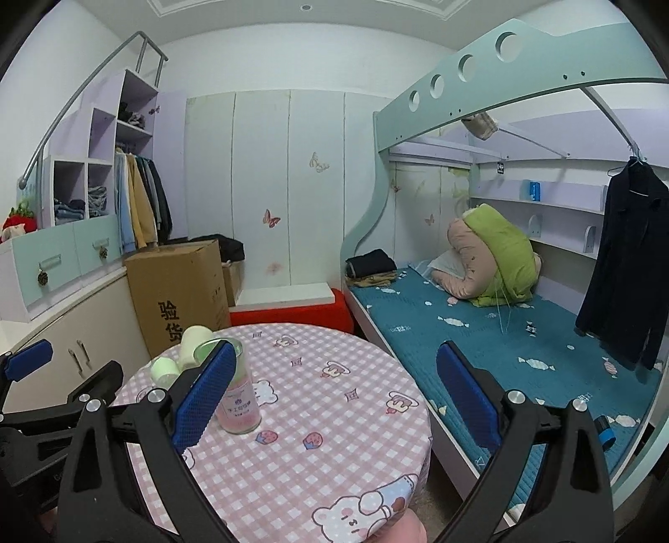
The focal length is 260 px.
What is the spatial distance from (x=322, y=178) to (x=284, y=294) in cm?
84.4

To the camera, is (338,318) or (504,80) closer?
(504,80)

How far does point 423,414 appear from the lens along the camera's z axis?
33.7 cm

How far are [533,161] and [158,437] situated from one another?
6.616 ft

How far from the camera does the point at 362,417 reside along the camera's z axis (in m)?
0.344

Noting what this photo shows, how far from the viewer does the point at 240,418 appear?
29.8 centimetres

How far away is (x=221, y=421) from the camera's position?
300mm

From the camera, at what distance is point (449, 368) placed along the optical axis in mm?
94

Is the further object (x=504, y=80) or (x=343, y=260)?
(x=343, y=260)

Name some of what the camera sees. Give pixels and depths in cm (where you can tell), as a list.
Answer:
- table [356, 376]: 44.4 cm
- cream cup [193, 341]
- tall cup [238, 397]: 29.3 cm
- small green cup [164, 370]: 36.1 cm
- bed [481, 334]: 103.3 cm

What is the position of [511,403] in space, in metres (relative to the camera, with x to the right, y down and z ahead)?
(0.057, 0.042, 0.060)

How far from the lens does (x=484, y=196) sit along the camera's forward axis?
179.4 cm

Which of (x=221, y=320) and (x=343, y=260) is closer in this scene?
(x=221, y=320)

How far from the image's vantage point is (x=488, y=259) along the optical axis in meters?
1.289

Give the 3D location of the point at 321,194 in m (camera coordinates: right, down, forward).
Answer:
(-0.096, -0.543, 1.762)

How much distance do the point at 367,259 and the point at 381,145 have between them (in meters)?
0.810

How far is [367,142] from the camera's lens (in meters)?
1.713

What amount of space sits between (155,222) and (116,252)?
37.1 cm
